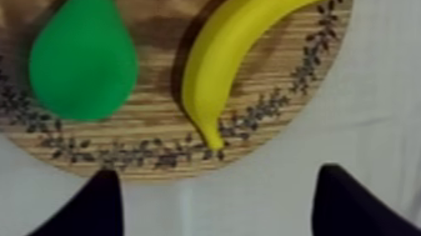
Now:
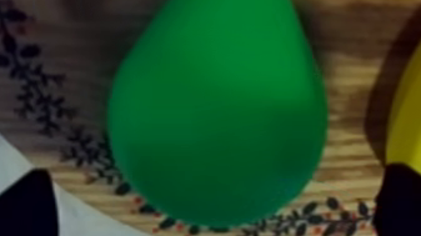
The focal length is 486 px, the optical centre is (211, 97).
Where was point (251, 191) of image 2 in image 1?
[99, 92]
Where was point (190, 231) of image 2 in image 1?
[71, 160]
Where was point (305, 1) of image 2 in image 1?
[127, 17]
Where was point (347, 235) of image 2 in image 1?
[172, 166]
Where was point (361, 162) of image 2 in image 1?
[171, 114]
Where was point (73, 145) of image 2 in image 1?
[4, 99]
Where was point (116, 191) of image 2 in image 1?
[27, 130]
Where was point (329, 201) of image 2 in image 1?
[155, 140]
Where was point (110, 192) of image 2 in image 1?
[24, 131]
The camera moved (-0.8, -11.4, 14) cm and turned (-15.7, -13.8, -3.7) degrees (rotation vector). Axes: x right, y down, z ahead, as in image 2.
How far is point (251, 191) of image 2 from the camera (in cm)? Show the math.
Match in image 1: (99, 92)
Lens distortion: small
Without the rotation = (99, 92) rotated by (15.7, 13.8, 3.7) degrees = (221, -47)
Parallax in y = -47 − 191 = -238 px
Pixels from centre = -47 − 97 = -144 px
Depth = (focal length × move down − pixels from centre × move ahead) / parallax = (486 × (-11.4) − (-144) × 14) / (-238) = (-5540.4 − (-2016)) / (-238) = -3524.4 / (-238) = 14.8 cm
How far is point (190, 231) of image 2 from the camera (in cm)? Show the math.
Match in image 1: (71, 160)
Lens distortion: too large to triangulate
Depth ≈ 21.0 cm
